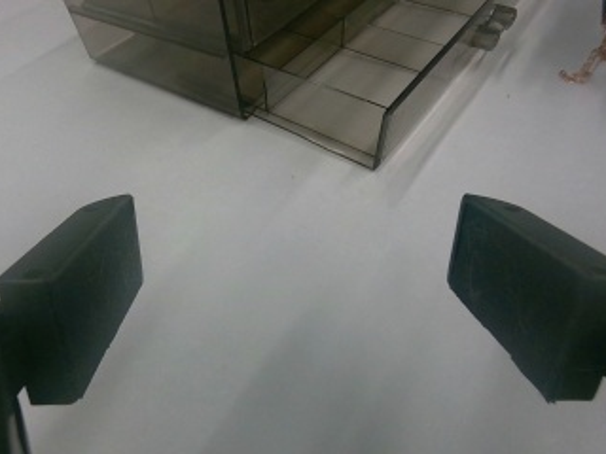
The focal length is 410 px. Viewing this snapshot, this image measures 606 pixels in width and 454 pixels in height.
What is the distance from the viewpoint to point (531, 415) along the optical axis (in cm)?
12.1

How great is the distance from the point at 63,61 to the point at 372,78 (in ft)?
0.68

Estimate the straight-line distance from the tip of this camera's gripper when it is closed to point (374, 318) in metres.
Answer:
0.05

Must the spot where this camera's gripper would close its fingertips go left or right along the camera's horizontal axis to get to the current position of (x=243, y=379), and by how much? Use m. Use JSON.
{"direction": "left", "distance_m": 0.020}

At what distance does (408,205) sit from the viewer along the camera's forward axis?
0.17m

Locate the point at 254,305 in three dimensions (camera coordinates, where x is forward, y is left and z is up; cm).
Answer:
(14.6, 1.7, -2.8)

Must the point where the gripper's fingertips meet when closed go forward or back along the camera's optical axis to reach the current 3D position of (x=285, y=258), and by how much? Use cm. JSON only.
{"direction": "forward", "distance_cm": 4.6}

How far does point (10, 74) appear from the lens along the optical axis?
0.855 ft

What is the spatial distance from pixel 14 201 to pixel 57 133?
51 mm

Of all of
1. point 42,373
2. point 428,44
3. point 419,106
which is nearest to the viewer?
point 42,373

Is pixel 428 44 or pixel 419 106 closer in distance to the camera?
pixel 419 106

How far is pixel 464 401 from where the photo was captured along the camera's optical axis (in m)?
0.12

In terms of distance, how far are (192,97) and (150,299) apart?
0.12 metres

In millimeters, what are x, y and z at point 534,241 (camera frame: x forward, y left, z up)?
(78, -42, -3)

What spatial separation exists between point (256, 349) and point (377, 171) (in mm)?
96

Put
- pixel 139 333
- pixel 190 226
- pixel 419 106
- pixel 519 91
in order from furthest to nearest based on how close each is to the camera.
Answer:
1. pixel 519 91
2. pixel 419 106
3. pixel 190 226
4. pixel 139 333

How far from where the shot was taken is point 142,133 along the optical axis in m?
0.21

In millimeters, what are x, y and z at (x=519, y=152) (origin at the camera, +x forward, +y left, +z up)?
(189, -95, 33)

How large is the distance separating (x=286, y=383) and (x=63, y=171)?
15.4 cm

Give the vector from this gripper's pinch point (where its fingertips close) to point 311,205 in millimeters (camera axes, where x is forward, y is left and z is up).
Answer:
(63, -3, 11)

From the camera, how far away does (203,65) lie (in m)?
0.20

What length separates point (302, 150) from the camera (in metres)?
0.20

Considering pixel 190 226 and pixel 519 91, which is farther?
pixel 519 91

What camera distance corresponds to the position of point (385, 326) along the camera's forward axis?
14.0 cm

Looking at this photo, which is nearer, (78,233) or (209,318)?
(78,233)

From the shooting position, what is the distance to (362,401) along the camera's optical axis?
0.12 meters

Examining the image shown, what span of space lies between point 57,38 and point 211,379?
29.0 cm
